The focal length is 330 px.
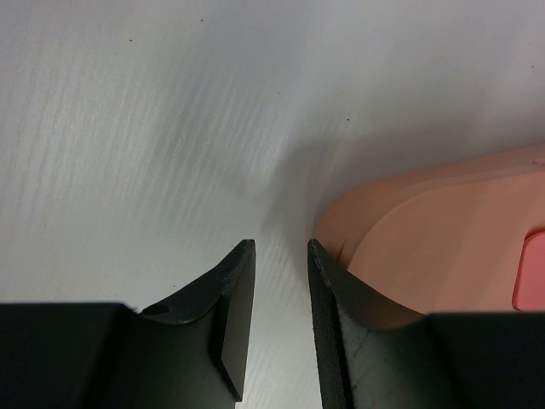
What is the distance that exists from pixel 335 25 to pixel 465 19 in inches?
2.52

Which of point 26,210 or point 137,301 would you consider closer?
point 26,210

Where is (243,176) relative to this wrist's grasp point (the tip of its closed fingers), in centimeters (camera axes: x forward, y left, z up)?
(1.2, 1.7, 3.3)

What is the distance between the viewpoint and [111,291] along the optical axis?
6.56 inches

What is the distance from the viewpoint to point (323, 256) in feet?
0.398

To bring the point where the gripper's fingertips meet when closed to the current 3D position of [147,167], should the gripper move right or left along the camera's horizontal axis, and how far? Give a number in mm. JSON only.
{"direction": "left", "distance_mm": 60}

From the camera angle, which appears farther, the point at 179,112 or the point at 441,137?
the point at 441,137

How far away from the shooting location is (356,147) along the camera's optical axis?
166 millimetres

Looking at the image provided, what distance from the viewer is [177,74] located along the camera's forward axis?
143 millimetres

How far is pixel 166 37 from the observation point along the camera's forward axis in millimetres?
138

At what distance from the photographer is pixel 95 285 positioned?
0.539 ft

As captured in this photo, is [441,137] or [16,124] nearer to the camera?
[16,124]

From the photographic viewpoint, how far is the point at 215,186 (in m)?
0.160

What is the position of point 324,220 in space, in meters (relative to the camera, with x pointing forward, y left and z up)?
(0.170, -0.024, -0.008)

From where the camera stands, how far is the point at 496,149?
0.179m

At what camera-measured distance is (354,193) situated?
0.168 metres

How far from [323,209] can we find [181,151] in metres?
0.076

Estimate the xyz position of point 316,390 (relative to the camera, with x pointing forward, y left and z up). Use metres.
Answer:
(0.209, -0.025, -0.117)

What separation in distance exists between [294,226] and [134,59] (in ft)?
0.346

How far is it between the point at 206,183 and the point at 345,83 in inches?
3.17

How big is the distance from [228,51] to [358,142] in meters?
0.074

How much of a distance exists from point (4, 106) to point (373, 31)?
0.162 m

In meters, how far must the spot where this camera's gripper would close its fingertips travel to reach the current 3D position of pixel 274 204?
0.027

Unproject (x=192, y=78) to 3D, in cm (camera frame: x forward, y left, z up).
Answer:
(14.4, 3.7, 5.5)

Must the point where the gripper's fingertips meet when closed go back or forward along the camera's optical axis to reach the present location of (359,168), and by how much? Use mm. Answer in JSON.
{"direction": "forward", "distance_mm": 20}
